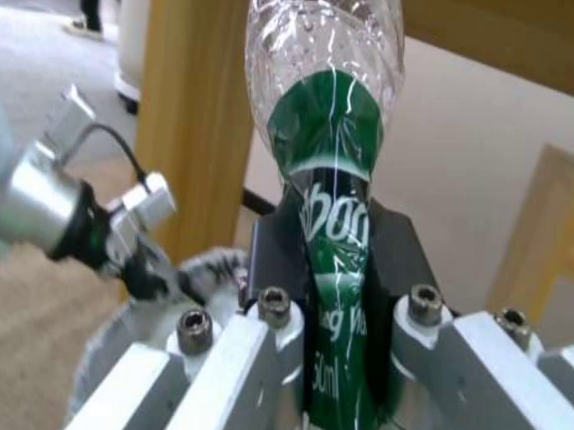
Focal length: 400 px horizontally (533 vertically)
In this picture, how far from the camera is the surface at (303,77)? 0.117 m.
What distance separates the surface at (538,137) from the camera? 0.998 m.
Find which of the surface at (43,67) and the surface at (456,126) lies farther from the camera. The surface at (43,67).
